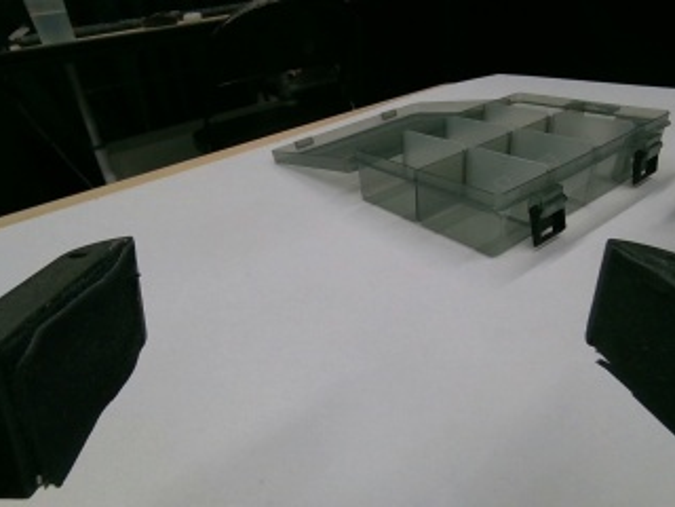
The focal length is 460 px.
Measured from the camera, pixel (313, 451) is 17 centimeters away.
The range from the camera to pixel (644, 176) is 33 centimeters.
Comparing pixel (475, 214) with pixel (197, 421), the object at greater depth is pixel (475, 214).
Comparing how far pixel (488, 159) and pixel (233, 374) are from the camera, the farther is pixel (488, 159).
Looking through the camera, pixel (429, 374) is about 20 centimeters away.
